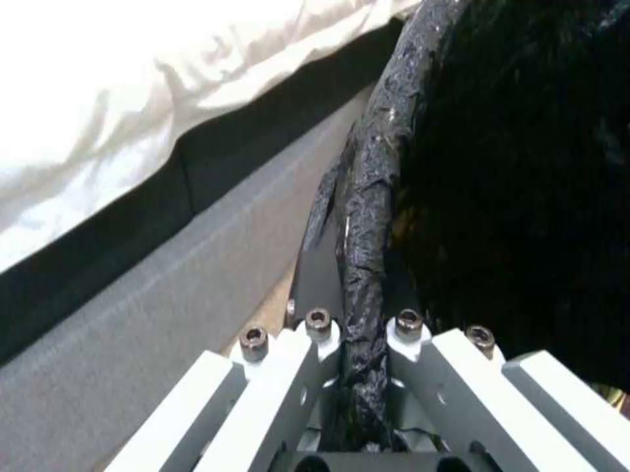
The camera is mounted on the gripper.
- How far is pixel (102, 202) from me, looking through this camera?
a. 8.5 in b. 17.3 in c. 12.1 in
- c
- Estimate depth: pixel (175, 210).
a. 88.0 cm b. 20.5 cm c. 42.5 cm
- c
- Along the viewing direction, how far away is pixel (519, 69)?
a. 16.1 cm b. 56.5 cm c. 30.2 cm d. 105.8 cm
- a
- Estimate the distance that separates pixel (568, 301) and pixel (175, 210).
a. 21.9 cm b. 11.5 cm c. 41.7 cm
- c
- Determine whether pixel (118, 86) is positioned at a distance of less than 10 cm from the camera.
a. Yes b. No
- b
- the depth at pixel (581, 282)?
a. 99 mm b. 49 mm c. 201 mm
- c
